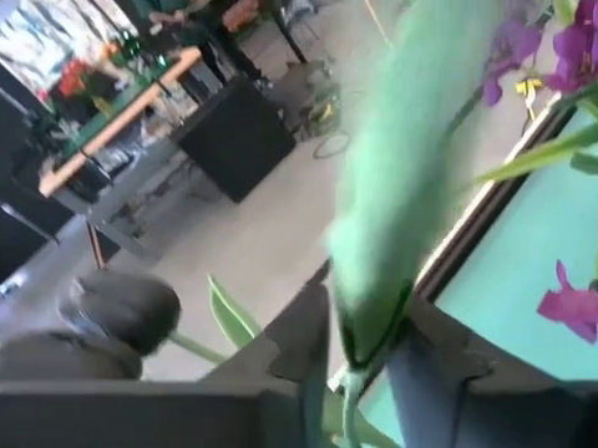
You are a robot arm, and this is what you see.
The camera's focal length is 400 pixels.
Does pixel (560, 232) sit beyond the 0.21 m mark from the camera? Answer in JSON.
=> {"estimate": true}
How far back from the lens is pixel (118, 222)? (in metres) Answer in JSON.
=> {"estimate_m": 2.97}
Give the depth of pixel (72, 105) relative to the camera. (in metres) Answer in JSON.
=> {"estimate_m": 2.74}
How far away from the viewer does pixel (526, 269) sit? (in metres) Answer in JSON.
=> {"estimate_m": 0.39}
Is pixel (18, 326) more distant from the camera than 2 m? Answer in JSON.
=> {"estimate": true}
